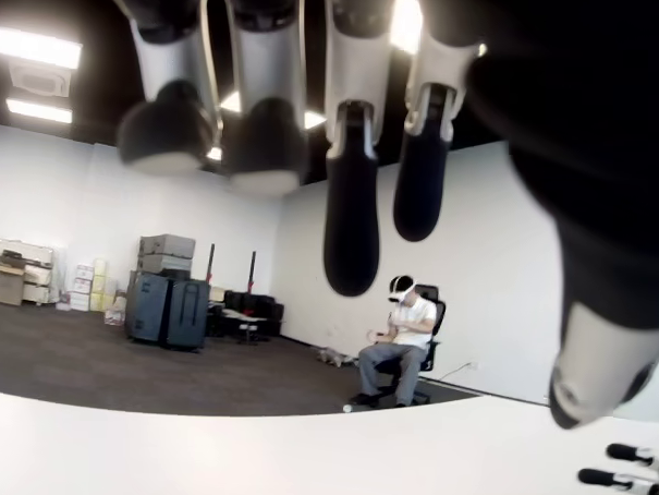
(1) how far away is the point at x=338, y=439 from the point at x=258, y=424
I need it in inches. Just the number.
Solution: 4.0
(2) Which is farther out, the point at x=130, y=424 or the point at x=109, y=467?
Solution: point at x=130, y=424
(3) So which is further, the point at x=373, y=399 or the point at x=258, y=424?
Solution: point at x=373, y=399
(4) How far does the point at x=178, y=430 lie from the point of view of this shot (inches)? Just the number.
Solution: 17.6
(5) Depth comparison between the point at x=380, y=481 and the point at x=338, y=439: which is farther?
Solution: point at x=338, y=439
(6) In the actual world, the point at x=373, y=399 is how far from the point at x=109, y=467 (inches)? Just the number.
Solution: 125.4
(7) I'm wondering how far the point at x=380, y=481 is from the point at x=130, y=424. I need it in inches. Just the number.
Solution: 10.6
